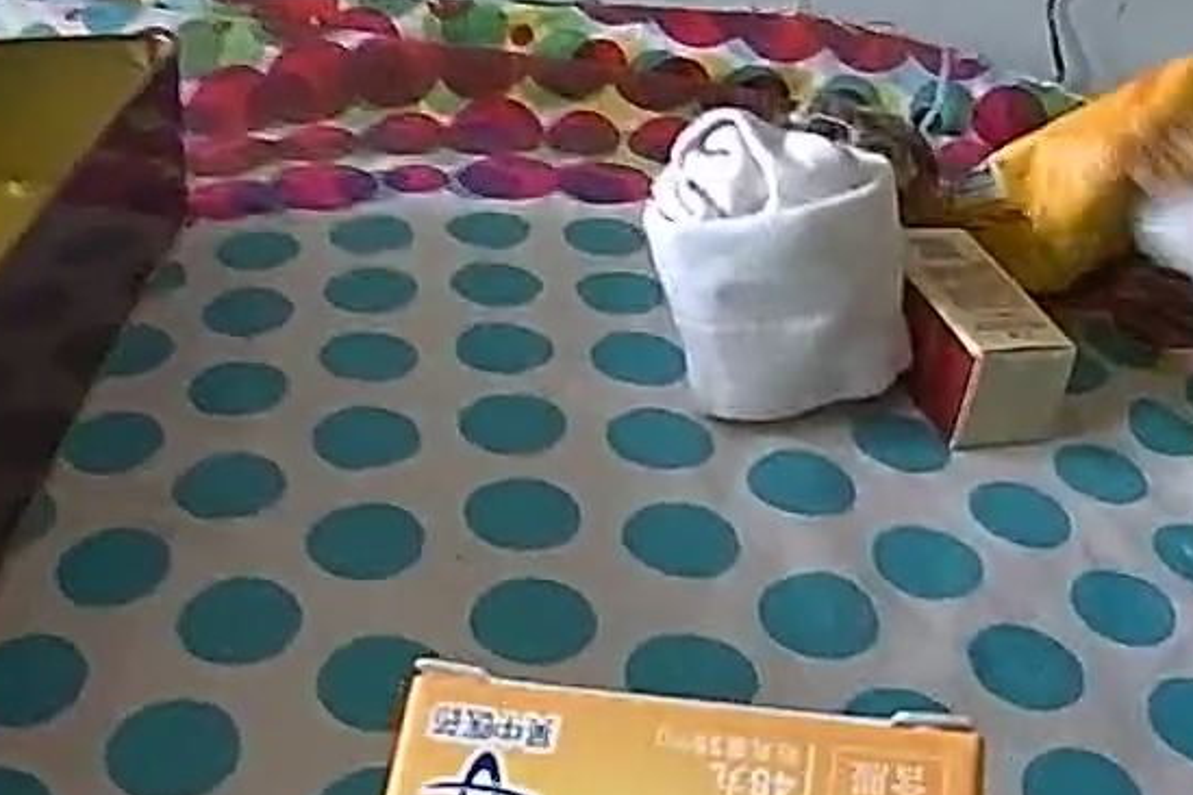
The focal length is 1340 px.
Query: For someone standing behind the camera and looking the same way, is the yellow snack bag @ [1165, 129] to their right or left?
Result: right
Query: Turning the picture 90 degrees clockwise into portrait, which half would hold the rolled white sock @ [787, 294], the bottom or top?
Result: bottom
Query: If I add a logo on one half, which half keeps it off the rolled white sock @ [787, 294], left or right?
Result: left
